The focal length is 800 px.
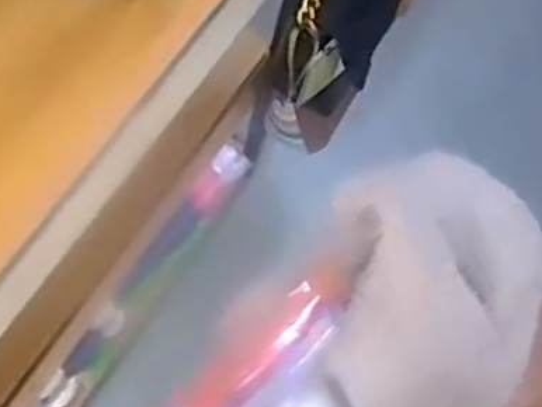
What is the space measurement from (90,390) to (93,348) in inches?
2.74

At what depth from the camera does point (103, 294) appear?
1.345 metres

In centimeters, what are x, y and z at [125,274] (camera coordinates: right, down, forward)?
(-25.4, 12.3, 138.7)

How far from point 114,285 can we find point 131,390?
20.8cm

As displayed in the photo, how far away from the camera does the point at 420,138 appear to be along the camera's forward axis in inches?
96.88

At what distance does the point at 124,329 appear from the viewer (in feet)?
4.596

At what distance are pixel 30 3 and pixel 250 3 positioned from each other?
0.196m

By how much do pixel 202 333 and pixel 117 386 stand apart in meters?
0.191

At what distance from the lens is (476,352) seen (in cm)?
27.6

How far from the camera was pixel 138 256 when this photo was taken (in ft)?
4.601

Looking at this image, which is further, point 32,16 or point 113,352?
point 113,352

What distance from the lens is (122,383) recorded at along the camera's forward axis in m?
1.432

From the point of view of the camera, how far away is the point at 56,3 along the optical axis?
0.670m

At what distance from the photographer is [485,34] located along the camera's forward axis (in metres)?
2.420

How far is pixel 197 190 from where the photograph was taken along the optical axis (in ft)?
4.674

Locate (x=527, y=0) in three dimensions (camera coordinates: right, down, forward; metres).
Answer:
(0.755, -0.600, 2.362)

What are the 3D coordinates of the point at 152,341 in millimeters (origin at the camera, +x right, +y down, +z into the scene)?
(-216, 249, 1454)

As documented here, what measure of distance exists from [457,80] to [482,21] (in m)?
0.190

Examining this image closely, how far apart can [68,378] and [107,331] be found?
0.345 feet
